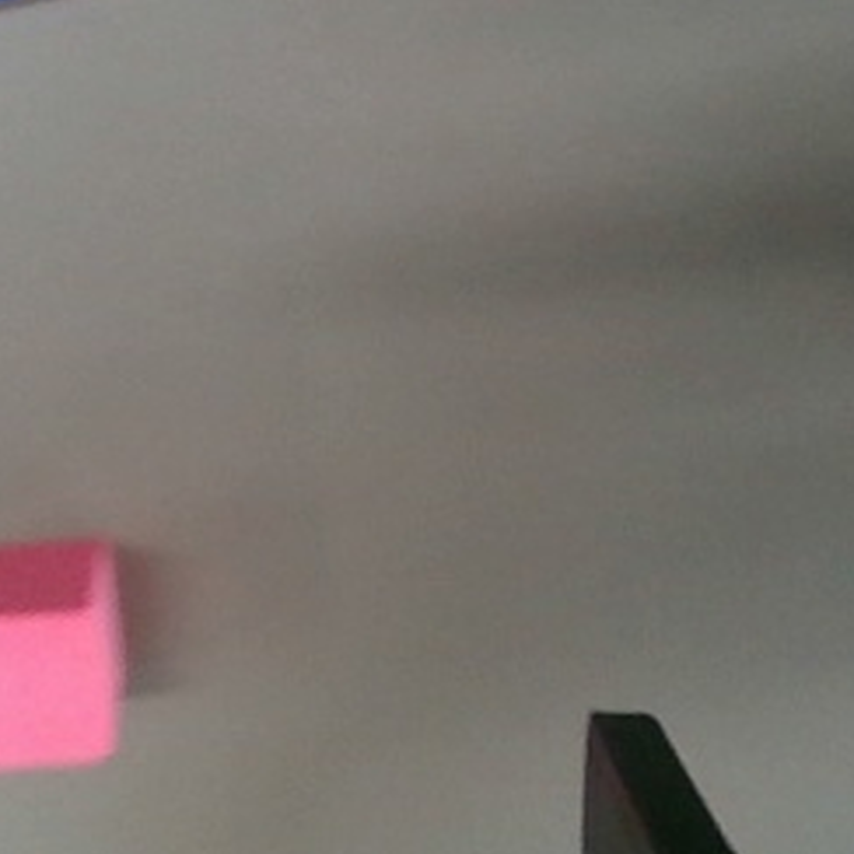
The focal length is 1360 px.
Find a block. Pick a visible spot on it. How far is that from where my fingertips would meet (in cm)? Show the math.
Where the fingertips would meet: at (184, 790), depth: about 16.4 cm
Block: at (22, 649), depth: about 48.6 cm
Ahead = object depth - fingertip depth = 48.6 - 16.4 = 32.2 cm
Right of the fingertips: about -7.8 cm
Down from the fingertips: about 7.1 cm
Total distance = sqrt(ahead^2 + right^2 + down^2) = sqrt(32.2^2 + (-7.8)^2 + 7.1^2) = 33.9 cm
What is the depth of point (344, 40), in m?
0.491
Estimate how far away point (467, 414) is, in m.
0.530
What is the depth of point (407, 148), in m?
0.502
